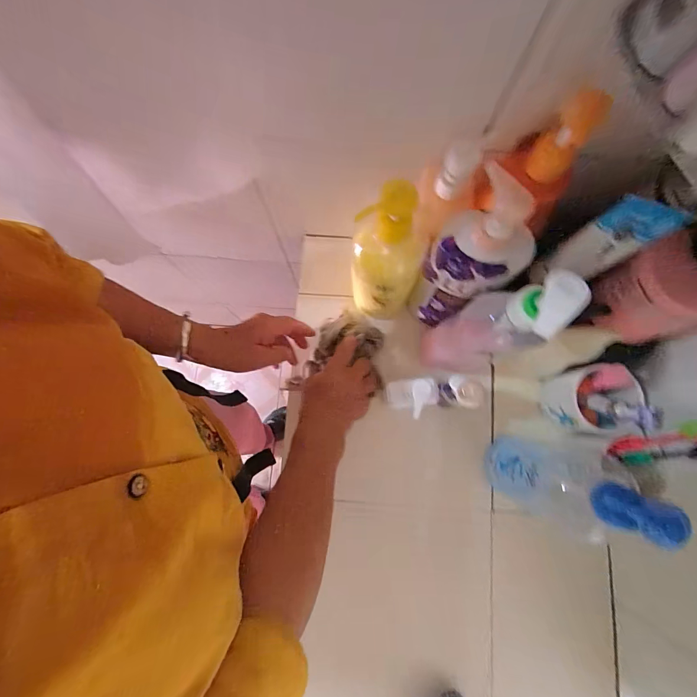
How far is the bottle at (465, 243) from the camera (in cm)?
39.8
